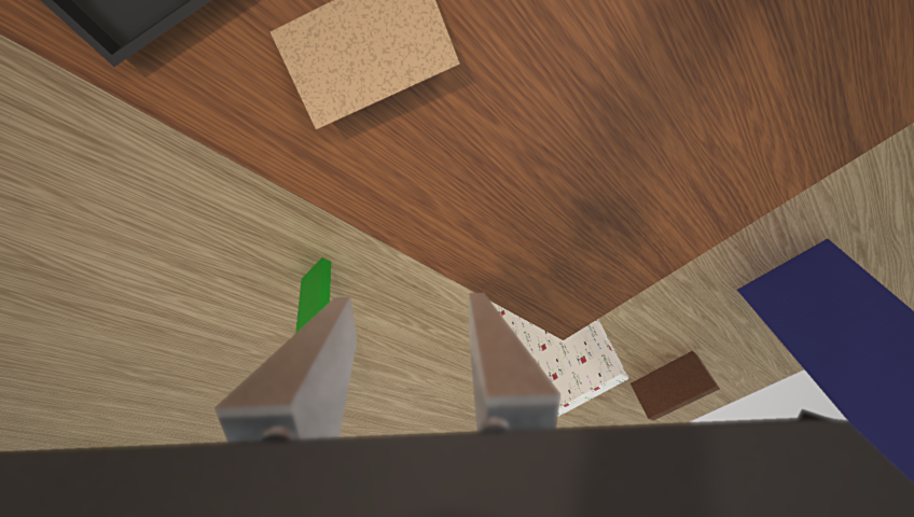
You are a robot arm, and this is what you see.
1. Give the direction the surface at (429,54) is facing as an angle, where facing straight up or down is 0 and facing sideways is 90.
33 degrees.
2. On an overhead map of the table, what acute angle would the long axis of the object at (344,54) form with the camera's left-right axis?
20 degrees.
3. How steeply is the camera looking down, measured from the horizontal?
44 degrees.
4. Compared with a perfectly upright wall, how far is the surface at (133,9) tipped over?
90 degrees.
